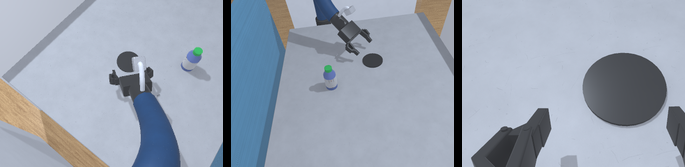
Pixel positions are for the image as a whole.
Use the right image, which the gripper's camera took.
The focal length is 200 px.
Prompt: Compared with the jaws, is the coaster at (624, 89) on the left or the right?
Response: I'm going with right.

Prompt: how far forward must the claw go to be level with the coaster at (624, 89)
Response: 6.1 centimeters along the approach axis.

